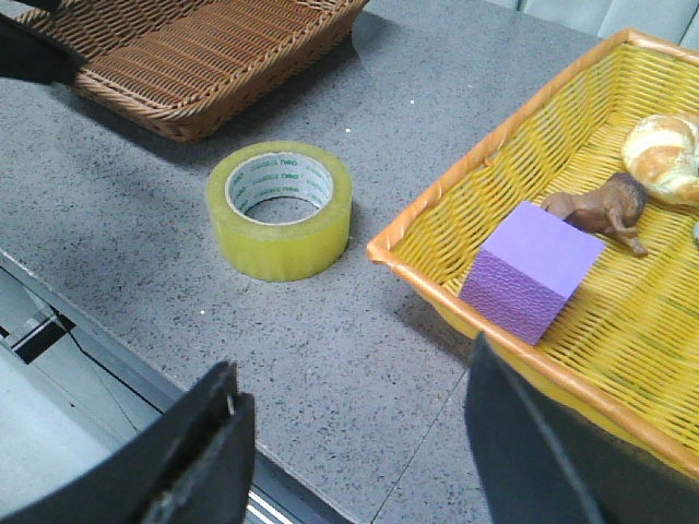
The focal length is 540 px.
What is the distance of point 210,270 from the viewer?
41.4 centimetres

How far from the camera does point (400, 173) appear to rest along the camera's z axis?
0.494 meters

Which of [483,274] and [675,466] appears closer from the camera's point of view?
[675,466]

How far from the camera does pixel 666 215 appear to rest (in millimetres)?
454

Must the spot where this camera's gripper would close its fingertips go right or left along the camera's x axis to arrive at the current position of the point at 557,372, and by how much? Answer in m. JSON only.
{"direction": "right", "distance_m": 0.107}

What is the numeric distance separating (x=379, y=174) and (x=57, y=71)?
277 millimetres

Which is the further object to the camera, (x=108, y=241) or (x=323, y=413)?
(x=108, y=241)

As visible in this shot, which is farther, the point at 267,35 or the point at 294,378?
the point at 267,35

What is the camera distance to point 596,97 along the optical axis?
50.8cm

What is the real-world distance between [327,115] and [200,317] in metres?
0.259

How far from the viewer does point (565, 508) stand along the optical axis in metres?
0.067

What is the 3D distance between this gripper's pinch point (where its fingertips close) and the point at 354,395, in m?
0.242

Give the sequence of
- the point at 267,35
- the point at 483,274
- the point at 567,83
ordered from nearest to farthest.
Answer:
1. the point at 483,274
2. the point at 567,83
3. the point at 267,35

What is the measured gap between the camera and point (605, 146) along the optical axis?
0.505 meters

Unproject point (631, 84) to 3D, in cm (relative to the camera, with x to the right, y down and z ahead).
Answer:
(27.5, -15.8, 52.2)

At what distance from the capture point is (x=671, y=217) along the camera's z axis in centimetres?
45.3

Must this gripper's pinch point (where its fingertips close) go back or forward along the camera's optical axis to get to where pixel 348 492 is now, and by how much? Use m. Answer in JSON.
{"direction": "forward", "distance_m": 0.195}

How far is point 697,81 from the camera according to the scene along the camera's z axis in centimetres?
49.2

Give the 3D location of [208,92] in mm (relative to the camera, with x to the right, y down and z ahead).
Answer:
(-116, -132, 454)

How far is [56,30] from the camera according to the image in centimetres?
54.6

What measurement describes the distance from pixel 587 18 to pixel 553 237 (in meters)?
0.455

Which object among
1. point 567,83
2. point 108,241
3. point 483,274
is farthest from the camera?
point 567,83

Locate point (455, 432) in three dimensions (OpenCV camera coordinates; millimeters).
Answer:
(68, 114, 336)

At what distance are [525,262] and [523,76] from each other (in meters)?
0.352

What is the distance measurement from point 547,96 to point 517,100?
0.113 m

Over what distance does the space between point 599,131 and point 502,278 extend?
0.872 feet

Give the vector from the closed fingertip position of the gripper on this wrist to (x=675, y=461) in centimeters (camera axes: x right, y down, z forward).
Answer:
(15.4, 6.9, 14.2)
